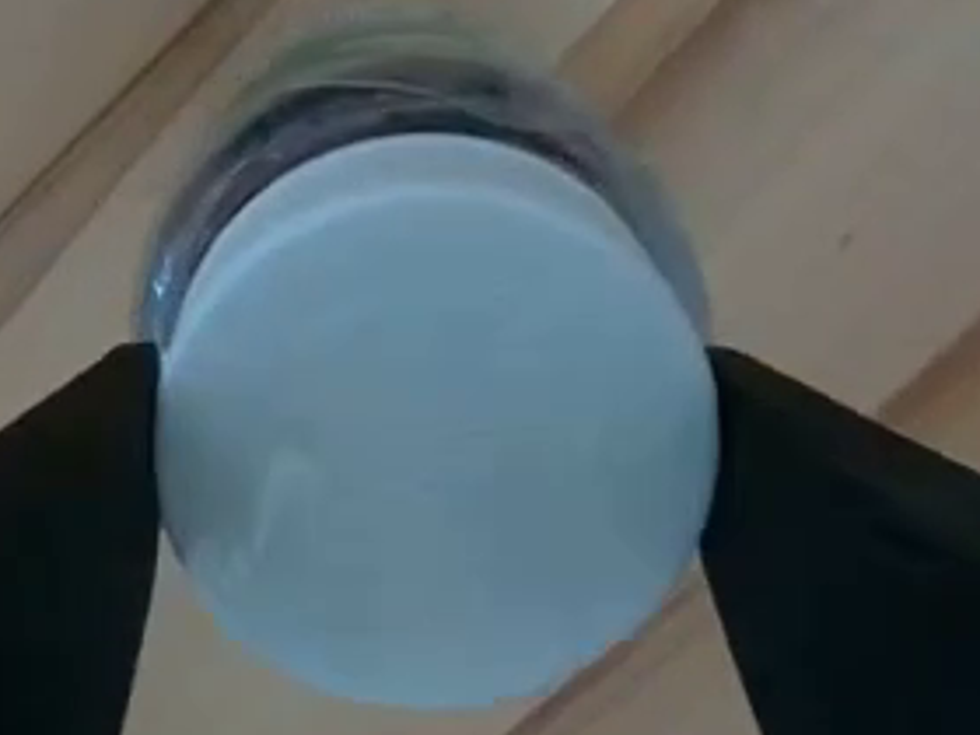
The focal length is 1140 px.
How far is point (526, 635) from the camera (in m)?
0.096
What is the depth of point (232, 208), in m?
0.109
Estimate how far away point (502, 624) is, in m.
0.096
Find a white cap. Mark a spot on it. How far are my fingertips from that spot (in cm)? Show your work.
Where the fingertips would meet: at (438, 415), depth ≈ 11.0 cm
White cap: at (439, 435), depth ≈ 9.2 cm
Ahead = object depth − fingertip depth = 9.2 − 11.0 = -1.8 cm
Right of the fingertips ≈ -0.2 cm
Down from the fingertips ≈ -0.1 cm
Distance = √(ahead² + right² + down²) = √((-1.8)² + (-0.2)² + (-0.1)²) = 1.8 cm
